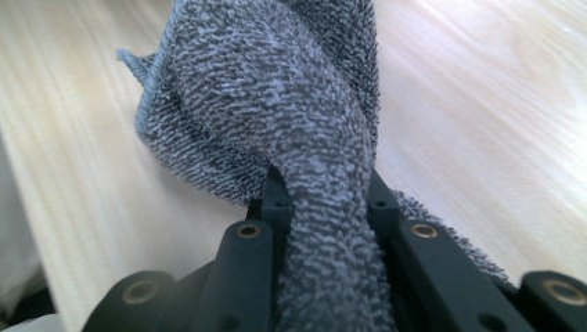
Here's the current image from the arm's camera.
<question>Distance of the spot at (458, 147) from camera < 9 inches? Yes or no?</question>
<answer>yes</answer>
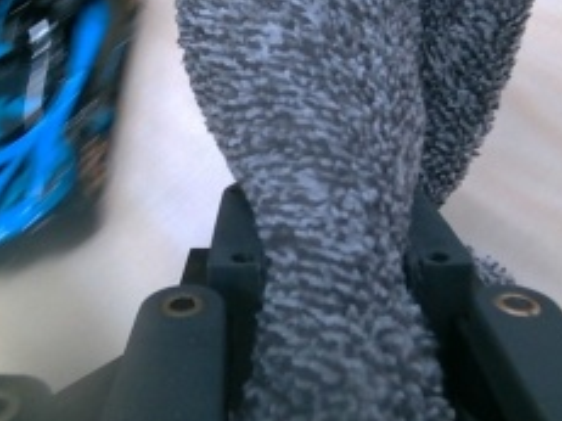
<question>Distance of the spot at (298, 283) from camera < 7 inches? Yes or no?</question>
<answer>yes</answer>
